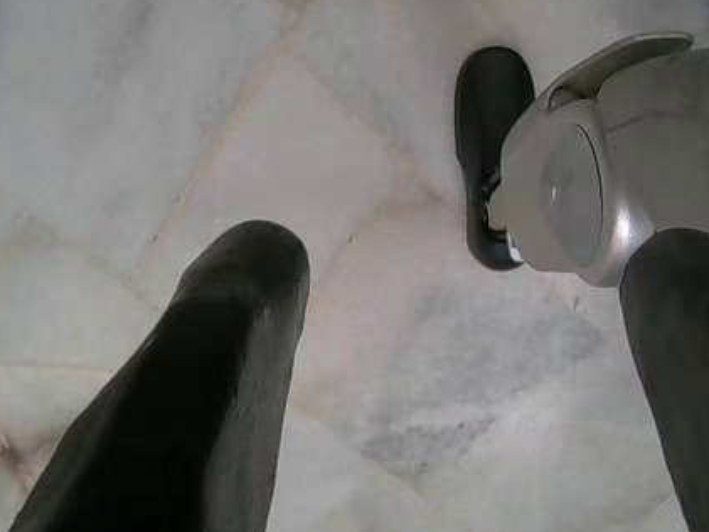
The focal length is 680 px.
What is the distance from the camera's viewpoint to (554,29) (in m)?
0.557

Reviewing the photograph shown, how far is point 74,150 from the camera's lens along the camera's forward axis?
0.608 meters

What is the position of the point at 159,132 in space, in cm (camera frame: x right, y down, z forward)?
(-16.8, -11.5, 59.9)

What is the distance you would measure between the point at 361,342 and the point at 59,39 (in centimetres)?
36.8

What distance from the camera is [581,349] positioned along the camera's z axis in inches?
24.63

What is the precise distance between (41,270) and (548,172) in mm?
508

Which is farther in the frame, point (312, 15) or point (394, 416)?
point (394, 416)

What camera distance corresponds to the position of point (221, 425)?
2.54 inches

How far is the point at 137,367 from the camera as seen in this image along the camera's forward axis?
6.9 cm

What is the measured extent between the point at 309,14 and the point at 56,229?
0.967 ft

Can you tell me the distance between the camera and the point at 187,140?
59.9 cm

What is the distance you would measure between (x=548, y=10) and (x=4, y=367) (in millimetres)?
591

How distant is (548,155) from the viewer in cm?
29.1

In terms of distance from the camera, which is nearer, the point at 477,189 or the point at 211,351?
the point at 211,351

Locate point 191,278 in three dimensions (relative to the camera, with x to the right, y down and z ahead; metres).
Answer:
(-0.020, 0.002, 0.085)

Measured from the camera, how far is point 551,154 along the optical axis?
0.288 meters
